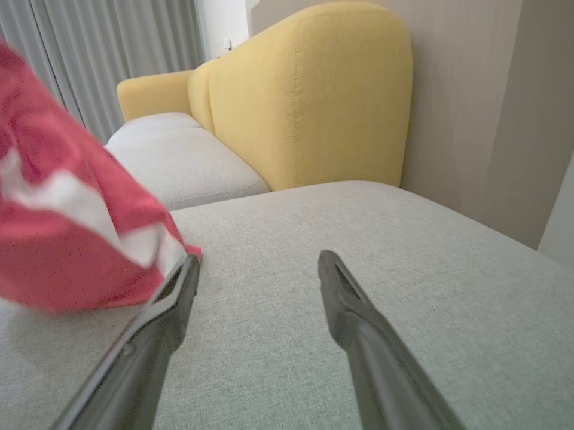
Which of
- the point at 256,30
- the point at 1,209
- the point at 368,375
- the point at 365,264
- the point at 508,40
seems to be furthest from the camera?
the point at 256,30

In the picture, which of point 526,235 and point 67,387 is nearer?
point 67,387

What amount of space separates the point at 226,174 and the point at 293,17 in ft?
1.161

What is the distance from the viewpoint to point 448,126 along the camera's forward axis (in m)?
0.656

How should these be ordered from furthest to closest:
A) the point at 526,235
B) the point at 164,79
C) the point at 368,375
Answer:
the point at 164,79, the point at 526,235, the point at 368,375

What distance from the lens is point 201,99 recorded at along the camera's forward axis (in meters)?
1.768

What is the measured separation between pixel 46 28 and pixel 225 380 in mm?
4045

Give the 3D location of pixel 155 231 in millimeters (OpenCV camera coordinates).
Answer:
(-121, 15, 261)

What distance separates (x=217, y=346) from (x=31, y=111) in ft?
0.734

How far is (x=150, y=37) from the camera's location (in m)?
3.181

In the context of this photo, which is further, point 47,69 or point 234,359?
point 47,69

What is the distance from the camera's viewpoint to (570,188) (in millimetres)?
680

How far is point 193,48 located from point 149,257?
3.806m

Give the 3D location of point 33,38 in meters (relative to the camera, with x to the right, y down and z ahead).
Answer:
(-2.543, -1.800, 2.759)

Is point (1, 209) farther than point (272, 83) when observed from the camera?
No

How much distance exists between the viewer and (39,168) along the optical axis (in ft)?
0.649

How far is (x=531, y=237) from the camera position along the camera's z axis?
28.83 inches

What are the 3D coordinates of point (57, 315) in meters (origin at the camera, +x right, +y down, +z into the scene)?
(-0.211, 0.091, 0.241)

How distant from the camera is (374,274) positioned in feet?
0.955

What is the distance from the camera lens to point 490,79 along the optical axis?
0.563 meters

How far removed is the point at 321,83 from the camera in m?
0.608

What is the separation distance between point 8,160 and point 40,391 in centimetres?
16.5

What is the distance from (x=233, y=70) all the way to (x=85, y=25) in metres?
3.071
